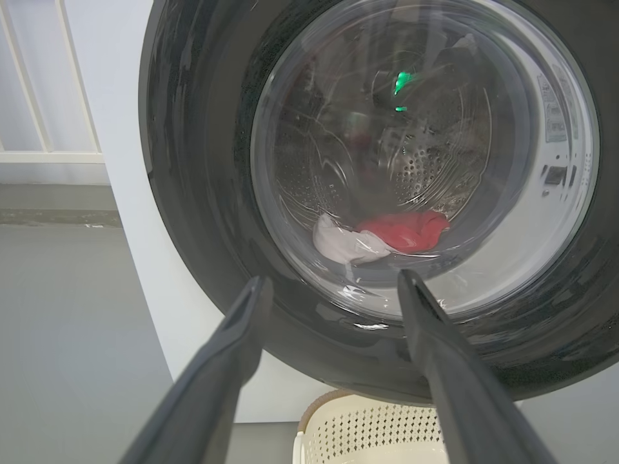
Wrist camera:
Give the depth of the spot at (515, 290) relative to the camera.
Answer: ~36.6 centimeters
how much further back is the spot at (73, 445) compared to the perforated steel drum at (422, 161)
Answer: ~14.7 centimeters
Which of the spot at (142, 214) and the clothes at (405, 229) is the camera farther from?
Answer: the clothes at (405, 229)
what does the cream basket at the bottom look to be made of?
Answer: It looks like molded plastic with small holes in it.
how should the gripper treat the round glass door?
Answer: Go easy on it and avoid knocking or scraping the glass with the fingers.
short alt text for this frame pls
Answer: Gripper facing a front-load washer door
What's the distance to the spot at (167, 232) from the camera position?
Answer: ~31.7 centimeters
